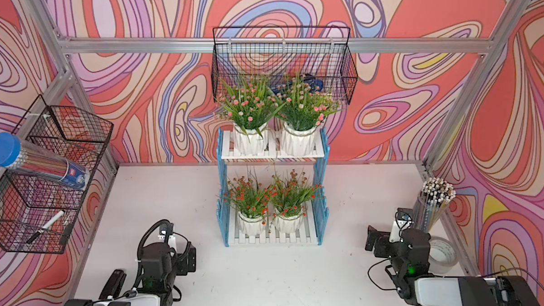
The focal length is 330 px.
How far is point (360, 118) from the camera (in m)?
1.132
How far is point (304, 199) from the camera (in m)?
0.919
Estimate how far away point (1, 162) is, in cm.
62.8
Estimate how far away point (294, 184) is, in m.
0.952
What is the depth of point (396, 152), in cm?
124.6
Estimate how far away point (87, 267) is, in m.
0.972
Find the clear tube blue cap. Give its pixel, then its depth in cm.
(5, 149), 63.8 cm
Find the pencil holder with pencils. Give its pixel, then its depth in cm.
(436, 193), 90.0 cm
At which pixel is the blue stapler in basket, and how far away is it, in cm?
(313, 83), 87.3 cm
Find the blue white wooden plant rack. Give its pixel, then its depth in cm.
(276, 196), 92.8 cm
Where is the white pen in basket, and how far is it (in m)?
(59, 215), 0.762 m
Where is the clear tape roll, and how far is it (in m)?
(442, 252), 0.987 m
